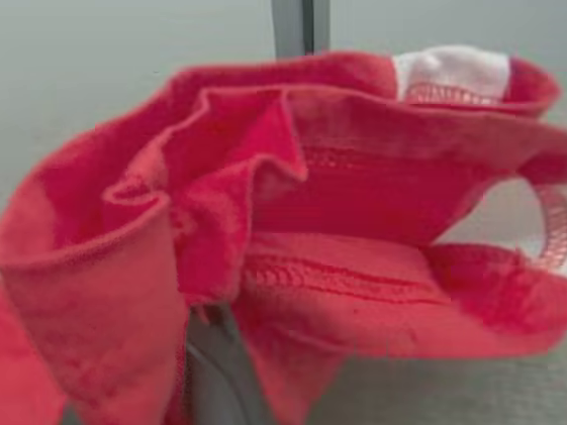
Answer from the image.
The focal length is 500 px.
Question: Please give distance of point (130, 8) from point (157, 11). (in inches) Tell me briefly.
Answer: approx 1.4 in

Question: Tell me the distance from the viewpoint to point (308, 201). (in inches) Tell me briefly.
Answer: The camera is 4.8 in from point (308, 201).

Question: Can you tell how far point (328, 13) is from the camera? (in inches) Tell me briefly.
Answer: Maybe 24.4 in.

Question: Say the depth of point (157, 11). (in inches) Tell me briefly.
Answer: Estimated at 24.8 in.

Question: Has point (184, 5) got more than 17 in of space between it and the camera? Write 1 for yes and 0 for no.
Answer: 1

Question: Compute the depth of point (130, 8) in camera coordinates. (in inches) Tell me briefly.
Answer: 24.8 in.

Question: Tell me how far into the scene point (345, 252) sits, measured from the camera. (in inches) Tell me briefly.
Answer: Maybe 5.2 in.

